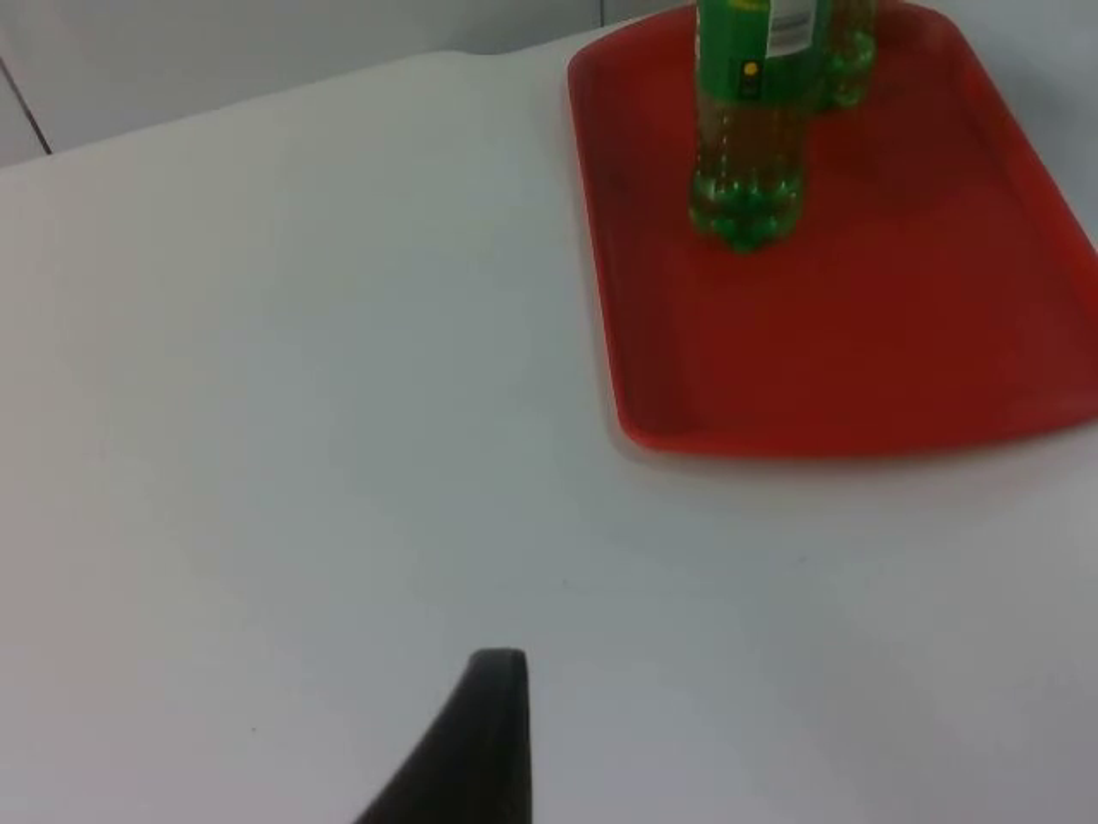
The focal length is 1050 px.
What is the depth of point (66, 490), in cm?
50.7
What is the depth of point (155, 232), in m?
0.63
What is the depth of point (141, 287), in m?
0.60
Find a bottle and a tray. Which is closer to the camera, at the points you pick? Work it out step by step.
Bottle: at (760, 47), depth ≈ 48.4 cm
Tray: at (920, 318), depth ≈ 54.1 cm
Comparison: 48.4 < 54.1
Answer: bottle
